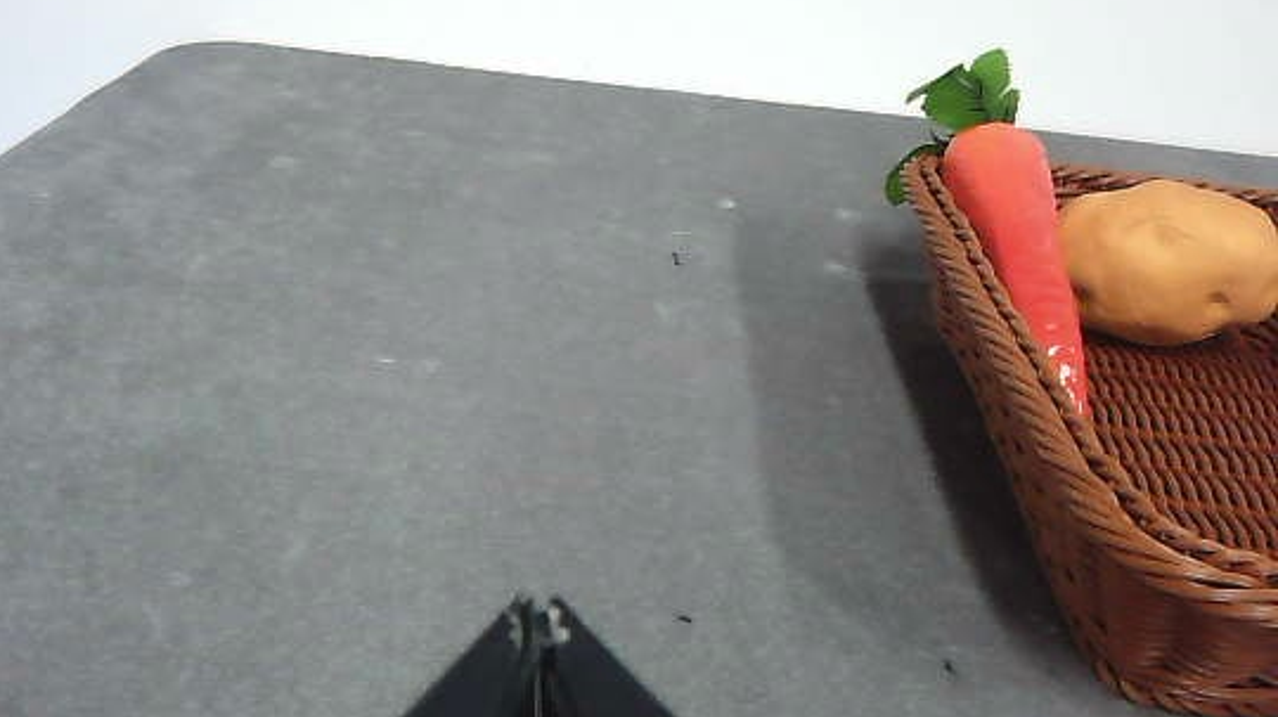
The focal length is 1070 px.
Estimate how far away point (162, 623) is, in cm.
28.5
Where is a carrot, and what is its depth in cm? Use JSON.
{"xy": [997, 173], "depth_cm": 42.5}
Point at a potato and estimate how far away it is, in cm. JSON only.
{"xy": [1170, 261], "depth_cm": 40.9}
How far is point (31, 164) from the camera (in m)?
0.530
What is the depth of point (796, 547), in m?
0.335
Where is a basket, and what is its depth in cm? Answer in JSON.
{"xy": [1165, 464], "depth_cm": 37.2}
